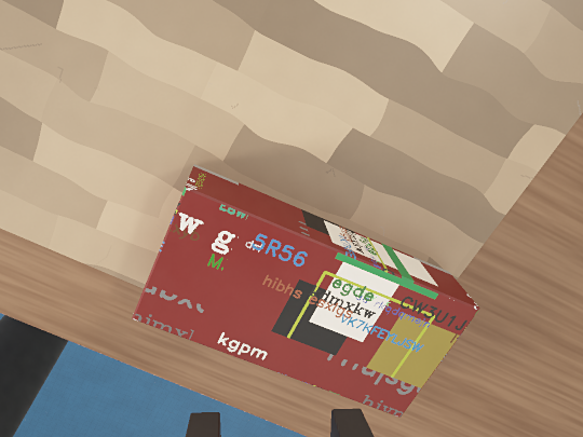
range to the box at <301, 295>:
197 mm
gripper tip distance to point <118, 232>:
117 mm
claw tip to point <168, 168> distance:
116 mm
the box at <301, 295> vertical misalignment, end effector frame:
Up by 19 mm
the box at <301, 295> side-to-side offset relative to the gripper:
Right by 14 mm
